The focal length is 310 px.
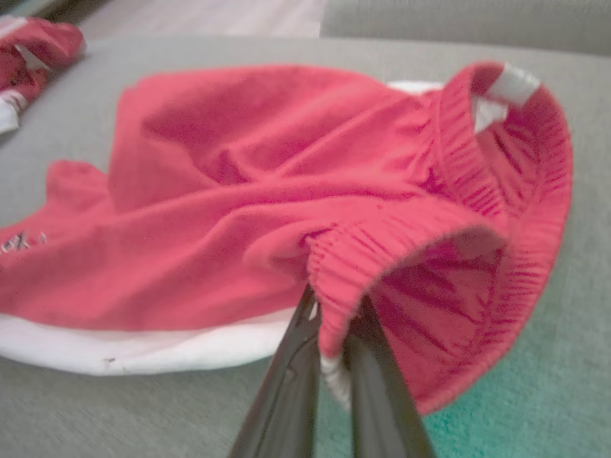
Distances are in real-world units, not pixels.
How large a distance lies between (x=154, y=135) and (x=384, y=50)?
20.5 centimetres

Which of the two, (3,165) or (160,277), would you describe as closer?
(160,277)

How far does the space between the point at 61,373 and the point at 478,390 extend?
19.8cm

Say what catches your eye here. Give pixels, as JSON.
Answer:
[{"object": "elastic waistband", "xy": [337, 280]}]

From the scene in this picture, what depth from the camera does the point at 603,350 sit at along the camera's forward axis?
103mm

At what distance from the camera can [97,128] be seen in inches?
11.25

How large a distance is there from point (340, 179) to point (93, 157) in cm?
21.9

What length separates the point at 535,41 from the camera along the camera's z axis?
13.59 inches

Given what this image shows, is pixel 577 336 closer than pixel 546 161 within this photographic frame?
Yes

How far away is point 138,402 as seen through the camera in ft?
0.46

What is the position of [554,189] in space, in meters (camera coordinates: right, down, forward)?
(0.113, -0.019, 0.134)

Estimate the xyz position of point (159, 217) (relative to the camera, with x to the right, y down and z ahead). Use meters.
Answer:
(-0.066, -0.005, 0.148)

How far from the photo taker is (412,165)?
140mm

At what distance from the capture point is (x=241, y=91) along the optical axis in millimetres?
171

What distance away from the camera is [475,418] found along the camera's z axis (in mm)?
103

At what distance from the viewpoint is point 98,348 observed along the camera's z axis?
0.14m

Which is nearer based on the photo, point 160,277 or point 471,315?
point 471,315

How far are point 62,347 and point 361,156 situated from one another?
171 mm
